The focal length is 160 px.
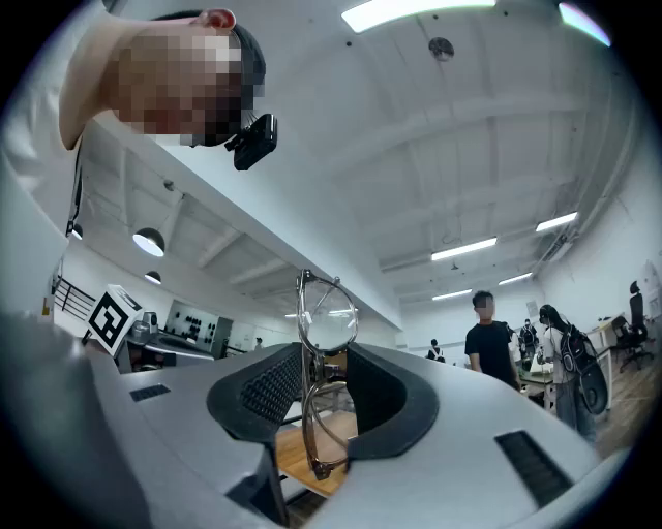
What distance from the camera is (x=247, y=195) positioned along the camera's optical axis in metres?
1.050

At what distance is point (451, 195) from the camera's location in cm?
230.7

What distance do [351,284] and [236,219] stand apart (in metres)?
1.669

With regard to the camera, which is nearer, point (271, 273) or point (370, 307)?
point (370, 307)

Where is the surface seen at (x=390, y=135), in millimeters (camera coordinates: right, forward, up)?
(867, 1755, 1835)

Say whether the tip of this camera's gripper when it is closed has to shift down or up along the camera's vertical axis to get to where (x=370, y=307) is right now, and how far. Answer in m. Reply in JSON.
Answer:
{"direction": "down", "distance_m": 0.716}

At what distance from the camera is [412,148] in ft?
6.027

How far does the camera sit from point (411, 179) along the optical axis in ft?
7.353

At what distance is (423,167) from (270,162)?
2276 mm

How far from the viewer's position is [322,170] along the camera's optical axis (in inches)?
90.03

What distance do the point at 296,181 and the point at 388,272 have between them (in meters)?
3.395

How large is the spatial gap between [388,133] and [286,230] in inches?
79.02

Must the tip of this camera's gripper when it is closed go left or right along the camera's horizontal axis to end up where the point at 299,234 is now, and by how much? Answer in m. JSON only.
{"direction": "left", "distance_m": 0.280}

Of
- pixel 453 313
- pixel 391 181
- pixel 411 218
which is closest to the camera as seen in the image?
pixel 391 181

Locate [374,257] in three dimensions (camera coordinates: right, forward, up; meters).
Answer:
(1.143, 3.808, 0.189)

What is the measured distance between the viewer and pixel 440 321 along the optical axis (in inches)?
192.11

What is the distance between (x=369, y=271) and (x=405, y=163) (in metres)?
2.094

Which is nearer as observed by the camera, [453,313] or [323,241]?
[323,241]

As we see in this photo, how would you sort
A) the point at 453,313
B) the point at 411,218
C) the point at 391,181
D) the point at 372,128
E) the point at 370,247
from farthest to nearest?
the point at 453,313 → the point at 370,247 → the point at 411,218 → the point at 391,181 → the point at 372,128

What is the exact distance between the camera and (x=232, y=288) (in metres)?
5.940

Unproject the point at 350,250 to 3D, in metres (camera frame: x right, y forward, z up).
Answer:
(0.338, 2.496, 0.239)

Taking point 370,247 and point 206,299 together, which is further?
point 206,299

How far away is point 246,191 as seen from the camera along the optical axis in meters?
1.047

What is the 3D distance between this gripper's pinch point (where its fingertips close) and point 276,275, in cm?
516.6

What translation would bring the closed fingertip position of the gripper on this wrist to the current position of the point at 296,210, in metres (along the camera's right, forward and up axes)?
(-0.327, 1.420, 0.616)

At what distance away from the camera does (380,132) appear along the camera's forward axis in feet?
5.718

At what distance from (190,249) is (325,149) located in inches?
197.31
